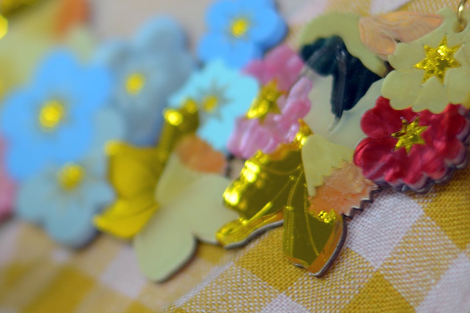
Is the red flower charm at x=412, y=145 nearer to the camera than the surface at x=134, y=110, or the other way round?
red flower charm at x=412, y=145
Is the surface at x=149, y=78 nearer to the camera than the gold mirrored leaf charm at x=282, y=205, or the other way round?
gold mirrored leaf charm at x=282, y=205
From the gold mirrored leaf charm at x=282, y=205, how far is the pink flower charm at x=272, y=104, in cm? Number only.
2
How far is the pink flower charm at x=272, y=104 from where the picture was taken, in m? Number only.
0.22
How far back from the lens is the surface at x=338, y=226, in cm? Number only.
21
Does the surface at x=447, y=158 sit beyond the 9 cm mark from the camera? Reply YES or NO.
YES.
